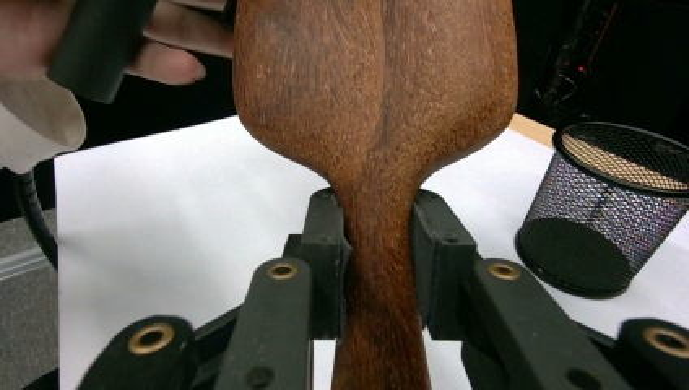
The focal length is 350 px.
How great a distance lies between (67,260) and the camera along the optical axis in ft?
0.885

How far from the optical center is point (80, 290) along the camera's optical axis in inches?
9.78

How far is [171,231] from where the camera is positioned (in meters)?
0.298

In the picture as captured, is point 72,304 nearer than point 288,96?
No

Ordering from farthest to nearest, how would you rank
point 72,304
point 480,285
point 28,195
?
point 28,195 > point 72,304 > point 480,285

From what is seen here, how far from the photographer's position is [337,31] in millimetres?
75

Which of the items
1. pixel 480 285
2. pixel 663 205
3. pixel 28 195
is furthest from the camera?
pixel 28 195

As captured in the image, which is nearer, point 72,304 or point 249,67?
point 249,67

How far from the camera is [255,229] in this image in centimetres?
30.2

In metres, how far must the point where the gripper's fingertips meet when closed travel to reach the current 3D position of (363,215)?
0.038

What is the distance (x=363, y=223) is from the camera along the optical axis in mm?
75

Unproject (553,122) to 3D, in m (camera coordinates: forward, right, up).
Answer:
(1.826, 1.089, 0.374)

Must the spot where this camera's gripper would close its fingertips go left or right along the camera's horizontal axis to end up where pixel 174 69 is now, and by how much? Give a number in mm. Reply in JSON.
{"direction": "left", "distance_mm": 83}

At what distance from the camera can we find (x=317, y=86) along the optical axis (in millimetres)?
76

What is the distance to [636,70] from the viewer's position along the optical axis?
60.02 inches

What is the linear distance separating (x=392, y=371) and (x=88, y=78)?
0.506 feet

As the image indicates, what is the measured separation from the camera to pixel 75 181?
0.352 metres

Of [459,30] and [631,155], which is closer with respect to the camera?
[459,30]

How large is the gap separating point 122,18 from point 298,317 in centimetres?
14.6

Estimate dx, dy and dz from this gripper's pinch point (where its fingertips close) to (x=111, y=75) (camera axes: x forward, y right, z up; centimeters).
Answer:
(3.2, -10.5, 5.6)

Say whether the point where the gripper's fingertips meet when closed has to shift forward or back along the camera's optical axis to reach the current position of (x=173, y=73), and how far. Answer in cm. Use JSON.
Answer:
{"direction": "forward", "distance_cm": 4.3}

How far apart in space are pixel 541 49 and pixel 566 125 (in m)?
1.767

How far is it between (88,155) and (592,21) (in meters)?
2.124

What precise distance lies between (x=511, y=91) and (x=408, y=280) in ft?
0.155

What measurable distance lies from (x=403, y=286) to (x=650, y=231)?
222 millimetres

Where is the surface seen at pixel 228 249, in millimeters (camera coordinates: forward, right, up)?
(283, -93, -44)

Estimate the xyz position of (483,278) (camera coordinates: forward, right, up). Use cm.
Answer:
(6.5, 2.6, -1.6)
